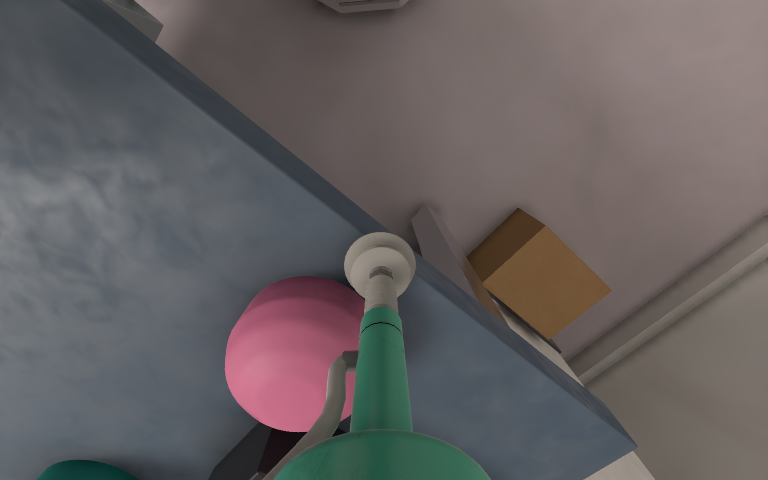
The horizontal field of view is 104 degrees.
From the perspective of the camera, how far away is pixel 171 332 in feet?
0.763

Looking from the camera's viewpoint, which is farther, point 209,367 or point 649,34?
point 649,34

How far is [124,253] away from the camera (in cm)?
20.7

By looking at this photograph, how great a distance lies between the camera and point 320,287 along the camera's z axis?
0.671 ft

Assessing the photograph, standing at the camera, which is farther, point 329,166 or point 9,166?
point 329,166

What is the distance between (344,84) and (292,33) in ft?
0.585

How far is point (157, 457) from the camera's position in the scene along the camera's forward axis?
28.6 centimetres

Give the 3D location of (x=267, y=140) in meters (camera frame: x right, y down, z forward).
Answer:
(-0.081, -0.070, 0.212)

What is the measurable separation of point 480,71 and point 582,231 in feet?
2.049

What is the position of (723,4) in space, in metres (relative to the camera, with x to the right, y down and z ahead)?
(0.888, -0.616, 0.793)

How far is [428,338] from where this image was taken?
238 mm

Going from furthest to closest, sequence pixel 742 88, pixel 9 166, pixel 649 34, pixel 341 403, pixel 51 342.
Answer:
pixel 742 88
pixel 649 34
pixel 51 342
pixel 9 166
pixel 341 403

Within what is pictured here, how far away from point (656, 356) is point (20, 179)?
1523 millimetres

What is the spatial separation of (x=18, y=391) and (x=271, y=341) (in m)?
0.261

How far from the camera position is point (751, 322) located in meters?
0.919

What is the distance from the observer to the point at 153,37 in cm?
58.0

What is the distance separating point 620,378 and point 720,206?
67.0 cm

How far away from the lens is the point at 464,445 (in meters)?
0.286

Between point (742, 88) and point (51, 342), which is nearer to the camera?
point (51, 342)

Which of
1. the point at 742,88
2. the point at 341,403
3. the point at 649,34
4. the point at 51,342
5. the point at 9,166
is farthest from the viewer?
the point at 742,88

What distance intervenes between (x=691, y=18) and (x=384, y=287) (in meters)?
1.210

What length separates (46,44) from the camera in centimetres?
16.1

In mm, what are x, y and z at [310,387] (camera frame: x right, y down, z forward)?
(-43, 85, 175)
